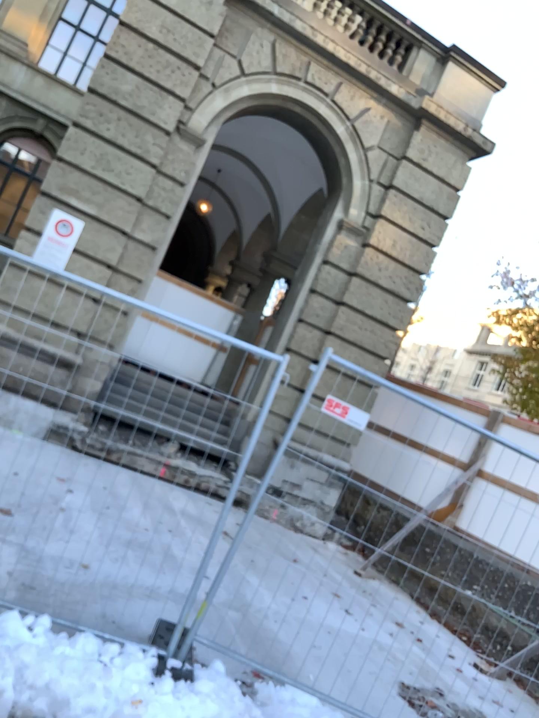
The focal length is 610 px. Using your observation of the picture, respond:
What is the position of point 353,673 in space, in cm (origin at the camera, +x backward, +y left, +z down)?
(-399, -56, 213)

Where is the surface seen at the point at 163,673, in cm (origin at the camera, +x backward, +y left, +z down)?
(-328, 57, 175)

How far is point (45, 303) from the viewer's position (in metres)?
3.30

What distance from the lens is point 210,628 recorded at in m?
4.20

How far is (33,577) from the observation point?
401 centimetres

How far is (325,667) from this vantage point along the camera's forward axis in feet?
13.7

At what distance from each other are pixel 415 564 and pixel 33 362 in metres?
2.45

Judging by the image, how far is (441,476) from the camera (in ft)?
11.6

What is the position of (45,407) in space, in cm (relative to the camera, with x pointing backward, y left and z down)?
(-335, 124, 31)

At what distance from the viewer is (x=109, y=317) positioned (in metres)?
3.34

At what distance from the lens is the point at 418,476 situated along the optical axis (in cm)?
355

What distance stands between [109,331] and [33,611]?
1891mm

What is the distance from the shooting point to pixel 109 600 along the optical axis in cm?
414

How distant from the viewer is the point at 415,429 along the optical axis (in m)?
3.56
